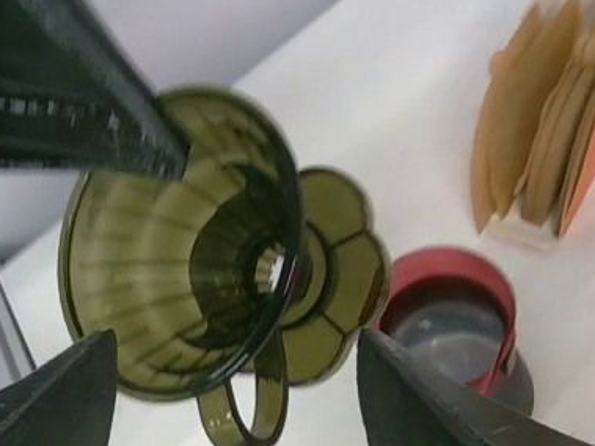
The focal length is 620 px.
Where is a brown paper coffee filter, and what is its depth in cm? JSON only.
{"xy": [531, 82], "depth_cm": 39.6}
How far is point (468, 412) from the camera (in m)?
0.093
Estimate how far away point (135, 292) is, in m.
0.237
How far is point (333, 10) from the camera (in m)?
0.644
